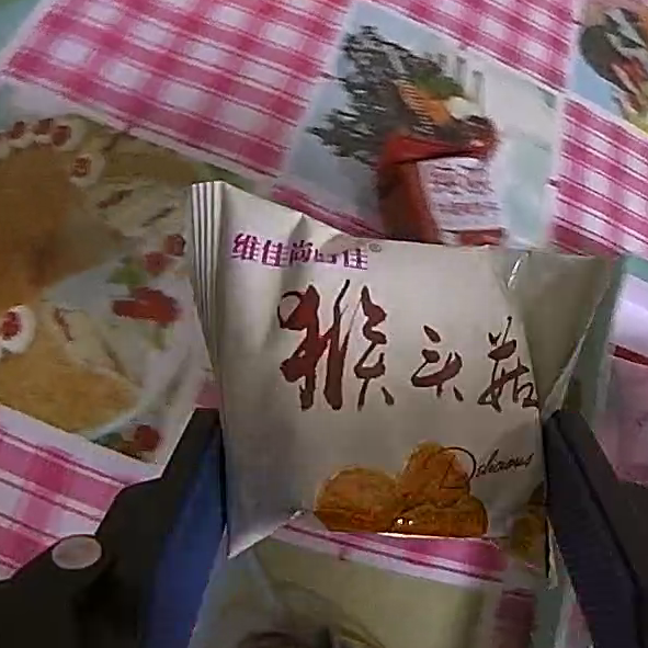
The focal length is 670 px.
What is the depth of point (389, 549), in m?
0.217
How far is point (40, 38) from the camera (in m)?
0.251
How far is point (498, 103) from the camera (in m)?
0.329
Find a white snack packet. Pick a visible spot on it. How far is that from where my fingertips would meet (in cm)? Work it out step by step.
Where the fingertips would meet: at (380, 427), depth: about 13.1 cm
White snack packet: at (387, 382), depth: about 10.9 cm
Ahead = object depth - fingertip depth = 10.9 - 13.1 = -2.2 cm
Right of the fingertips: about 0.1 cm
Down from the fingertips: about -1.4 cm
Straight-line distance = sqrt(ahead^2 + right^2 + down^2) = sqrt((-2.2)^2 + 0.1^2 + (-1.4)^2) = 2.6 cm
